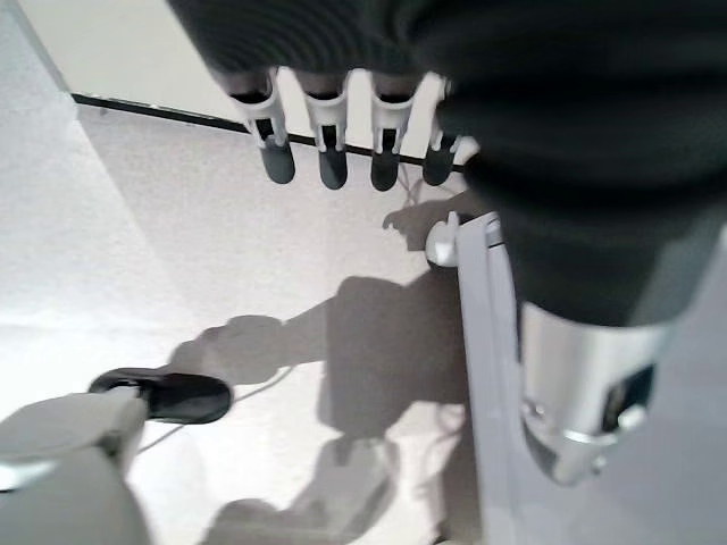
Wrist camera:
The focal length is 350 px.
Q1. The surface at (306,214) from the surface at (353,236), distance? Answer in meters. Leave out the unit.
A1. 0.100

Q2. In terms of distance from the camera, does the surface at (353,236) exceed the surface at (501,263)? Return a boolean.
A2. true

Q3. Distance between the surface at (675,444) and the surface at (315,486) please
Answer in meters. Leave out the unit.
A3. 0.474

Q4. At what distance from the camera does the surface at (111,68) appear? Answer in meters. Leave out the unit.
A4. 0.521

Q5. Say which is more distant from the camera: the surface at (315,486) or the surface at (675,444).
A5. surface at (315,486)

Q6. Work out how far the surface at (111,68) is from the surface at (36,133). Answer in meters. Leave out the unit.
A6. 0.166

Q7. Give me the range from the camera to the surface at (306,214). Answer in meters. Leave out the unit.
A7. 0.657

